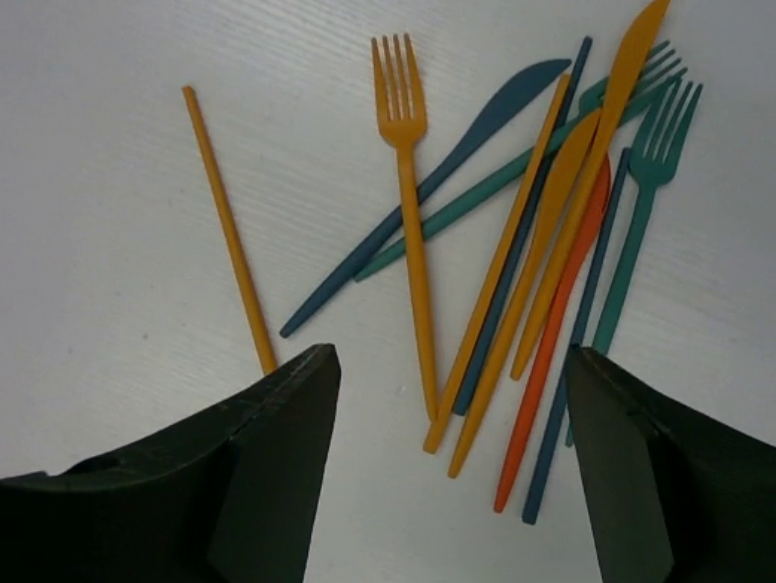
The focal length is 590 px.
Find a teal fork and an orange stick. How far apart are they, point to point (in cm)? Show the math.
Teal fork: at (654, 158), depth ~ 27.3 cm
Orange stick: at (589, 233), depth ~ 27.5 cm
Offset in the image plane ~ 4.6 cm
Depth offset = 27.5 - 27.3 = 0.2 cm
Distance = sqrt(offset in the image plane**2 + depth offset**2) = sqrt(4.6**2 + 0.2**2) = 4.6 cm
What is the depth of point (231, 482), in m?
0.082
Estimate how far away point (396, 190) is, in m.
0.277
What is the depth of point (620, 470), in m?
0.103
